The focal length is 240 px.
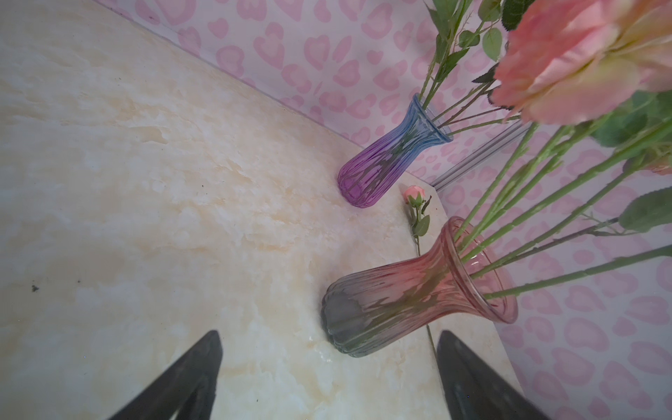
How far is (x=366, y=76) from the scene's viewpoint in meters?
0.565

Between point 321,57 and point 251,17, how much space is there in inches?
5.94

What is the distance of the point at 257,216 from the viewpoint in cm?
36.0

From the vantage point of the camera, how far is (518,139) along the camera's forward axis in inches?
29.33

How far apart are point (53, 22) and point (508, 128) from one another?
1042 millimetres

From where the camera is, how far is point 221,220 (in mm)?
322

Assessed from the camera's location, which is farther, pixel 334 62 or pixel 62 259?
pixel 334 62

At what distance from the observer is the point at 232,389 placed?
241 mm

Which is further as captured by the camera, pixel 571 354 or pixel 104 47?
pixel 571 354

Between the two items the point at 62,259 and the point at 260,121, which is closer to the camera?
the point at 62,259

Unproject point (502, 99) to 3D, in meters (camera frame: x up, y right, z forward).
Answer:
(0.057, 0.098, 0.131)

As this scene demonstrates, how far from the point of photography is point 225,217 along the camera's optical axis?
0.328m

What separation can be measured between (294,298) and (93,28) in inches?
18.79

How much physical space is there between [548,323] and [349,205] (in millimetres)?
602

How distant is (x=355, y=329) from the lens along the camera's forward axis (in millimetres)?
298

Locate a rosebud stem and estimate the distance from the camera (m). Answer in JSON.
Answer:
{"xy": [413, 193], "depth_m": 0.672}

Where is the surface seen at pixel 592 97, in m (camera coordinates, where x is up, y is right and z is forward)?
(0.045, 0.113, 0.100)

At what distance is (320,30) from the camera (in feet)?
1.576
